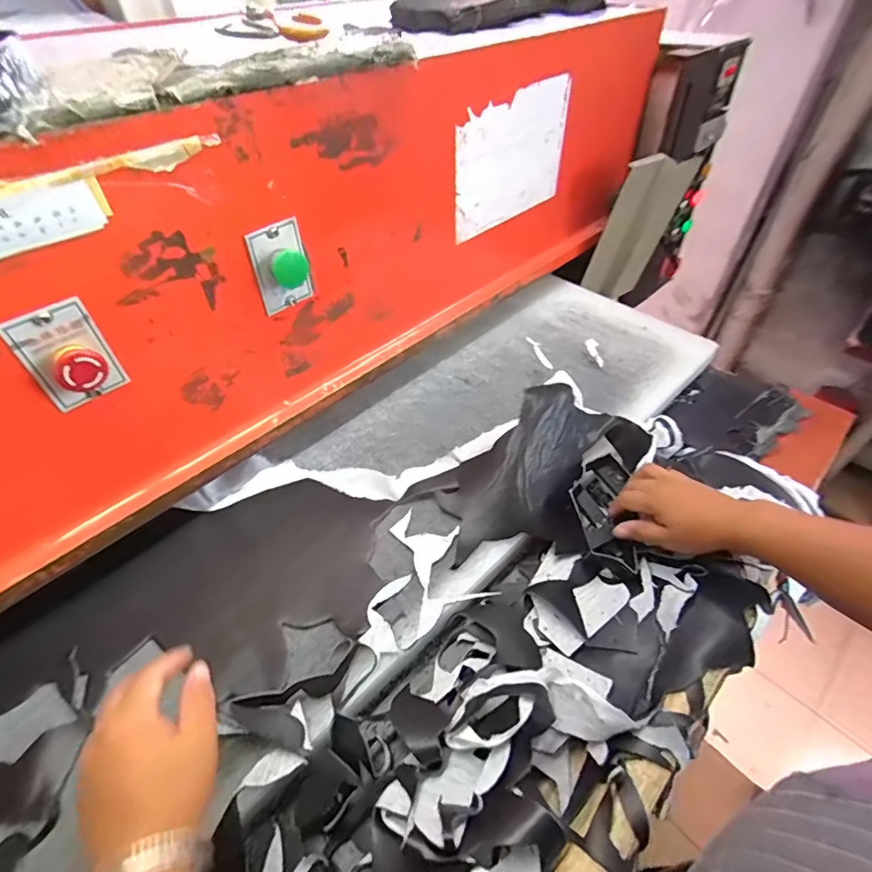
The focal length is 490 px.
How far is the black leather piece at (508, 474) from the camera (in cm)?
58.7
